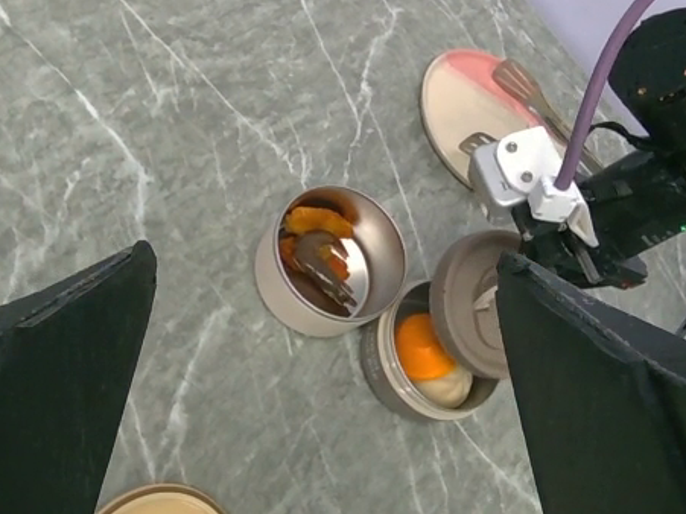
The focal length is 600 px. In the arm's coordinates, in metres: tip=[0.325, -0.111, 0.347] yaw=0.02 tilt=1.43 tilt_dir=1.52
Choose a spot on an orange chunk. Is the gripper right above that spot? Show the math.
Orange chunk: pixel (422, 345)
Spot straight below the gripper: (146, 438)
Error right in the image ~ 0.197 m
Error up in the image ~ 0.078 m
Image right, in the arm's axes = (cos(yaw), sin(yaw)) = (cos(0.02), sin(0.02)) = (1.000, 0.020)
Image up, in the arm's axes = (-sin(yaw), cos(yaw)) = (-0.020, 1.000)
Move = error right * image right + error up * image up = 0.197 * (1.000, 0.020) + 0.078 * (-0.020, 1.000) = (0.195, 0.082) m
New position = tip + move = (0.325, -0.111) + (0.195, 0.082) = (0.520, -0.029) m
Distance to move = sqrt(0.195**2 + 0.082**2) = 0.212 m
Lined up (within 0.02 m)? 0.212 >= 0.02, so no
